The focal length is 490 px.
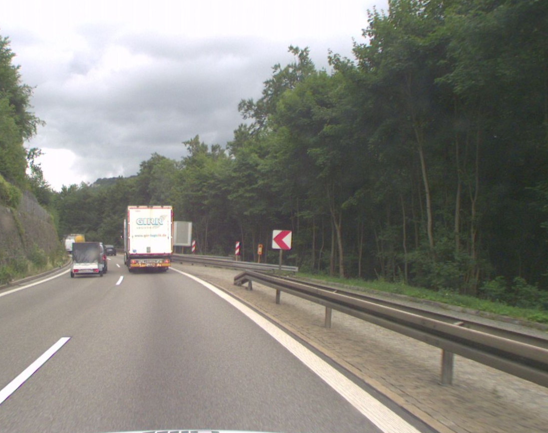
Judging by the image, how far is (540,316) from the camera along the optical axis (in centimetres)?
1460

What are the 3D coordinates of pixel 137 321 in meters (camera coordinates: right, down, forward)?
(-2.85, 2.14, 9.61)

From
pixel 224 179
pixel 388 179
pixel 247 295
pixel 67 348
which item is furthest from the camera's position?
pixel 224 179

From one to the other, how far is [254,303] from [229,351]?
5854mm

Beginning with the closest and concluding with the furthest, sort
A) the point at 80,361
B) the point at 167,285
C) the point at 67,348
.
the point at 80,361, the point at 67,348, the point at 167,285

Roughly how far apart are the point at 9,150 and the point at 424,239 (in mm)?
27391

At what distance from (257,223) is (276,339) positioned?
5049 centimetres

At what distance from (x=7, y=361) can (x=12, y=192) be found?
2468 centimetres

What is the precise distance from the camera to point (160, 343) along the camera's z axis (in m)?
7.41

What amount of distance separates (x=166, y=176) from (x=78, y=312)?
178 ft

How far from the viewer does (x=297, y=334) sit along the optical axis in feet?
27.7

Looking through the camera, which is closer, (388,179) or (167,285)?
(167,285)

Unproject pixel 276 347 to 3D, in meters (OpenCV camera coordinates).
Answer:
(-0.03, 1.93, 7.32)

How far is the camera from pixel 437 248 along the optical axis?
23625 millimetres

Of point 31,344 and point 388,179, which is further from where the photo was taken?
point 388,179

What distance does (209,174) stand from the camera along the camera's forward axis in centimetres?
4774

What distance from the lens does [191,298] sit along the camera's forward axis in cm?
1413

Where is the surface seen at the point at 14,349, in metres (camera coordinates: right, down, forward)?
(-3.97, 2.00, 6.69)

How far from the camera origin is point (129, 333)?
8.17 m

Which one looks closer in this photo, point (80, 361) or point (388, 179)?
point (80, 361)

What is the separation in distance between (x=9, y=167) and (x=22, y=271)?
39.6 feet

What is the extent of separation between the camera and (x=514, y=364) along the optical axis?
458 cm

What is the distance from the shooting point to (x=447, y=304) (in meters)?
18.0
